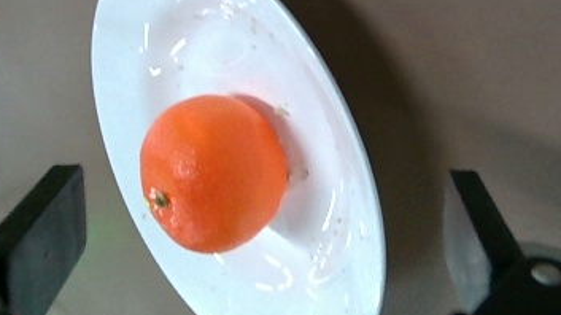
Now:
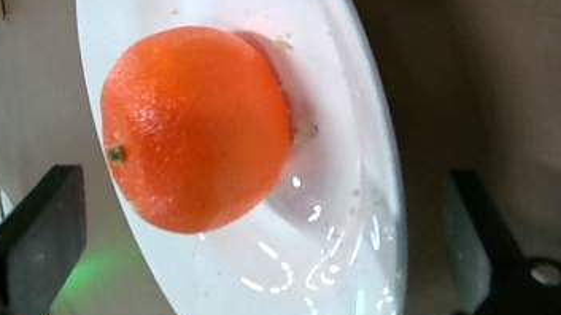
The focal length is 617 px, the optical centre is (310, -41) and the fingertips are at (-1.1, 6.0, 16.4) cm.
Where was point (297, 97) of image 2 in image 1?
[293, 150]
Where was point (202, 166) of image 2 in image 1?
[230, 208]
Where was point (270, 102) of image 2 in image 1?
[273, 155]
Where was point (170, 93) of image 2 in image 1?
[205, 156]
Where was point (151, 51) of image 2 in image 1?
[186, 124]
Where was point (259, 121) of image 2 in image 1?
[267, 170]
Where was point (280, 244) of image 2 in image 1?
[281, 255]
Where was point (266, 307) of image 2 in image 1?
[272, 302]
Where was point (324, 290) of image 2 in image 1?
[318, 287]
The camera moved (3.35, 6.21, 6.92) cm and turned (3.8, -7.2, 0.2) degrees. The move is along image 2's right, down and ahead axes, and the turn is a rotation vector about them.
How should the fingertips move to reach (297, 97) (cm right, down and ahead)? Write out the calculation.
Same point in image 1: (293, 150)
Lens distortion: small
Without the rotation = (293, 150) rotated by (-3.8, 7.2, -0.2) degrees = (372, 197)
Shift in y = 197 - 97 = 100 px
Pixels from centre = 197 - (-41) = 238 px
Depth = (focal length * move down - pixels from centre * move ahead) / shift = (617 * 6.21 - 238 * 6.92) / 100 = (3831.57 - 1646.96) / 100 = 2184.61 / 100 = 21.8 cm
Right of the camera = (x - centre x) * depth / focal length = (297 - 310) * 21.8 / 617 = -0.5 cm
Down from the camera = (y - centre y) * depth / focal length = (97 - (-41)) * 21.8 / 617 = 4.9 cm
From the fingertips = (right, down, depth) - fingertips = (-0.5, 4.9, 21.8) - (-1.1, 6.0, 16.4) = (0.6, -1.1, 5.4) cm
Between the fingers? no
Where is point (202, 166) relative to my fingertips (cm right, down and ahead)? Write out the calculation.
Same point in image 1: (230, 208)
Lens distortion: small
Without the rotation = (230, 208) rotated by (-3.8, 7.2, -0.2) degrees = (308, 255)
Shift in x = 308 - 202 = 106 px
Pixels from centre = 308 - 310 = -2 px
Depth = (focal length * move right - pixels from centre * move ahead) / shift = (617 * 3.35 - (-2) * 6.92) / 106 = (2066.95 - (-13.84)) / 106 = 2080.79 / 106 = 19.6 cm
Right of the camera = (x - centre x) * depth / focal length = (202 - 310) * 19.6 / 617 = -3.4 cm
Down from the camera = (y - centre y) * depth / focal length = (166 - (-41)) * 19.6 / 617 = 6.6 cm
From the fingertips = (right, down, depth) - fingertips = (-3.4, 6.6, 19.6) - (-1.1, 6.0, 16.4) = (-2.3, 0.6, 3.2) cm
Between the fingers? no
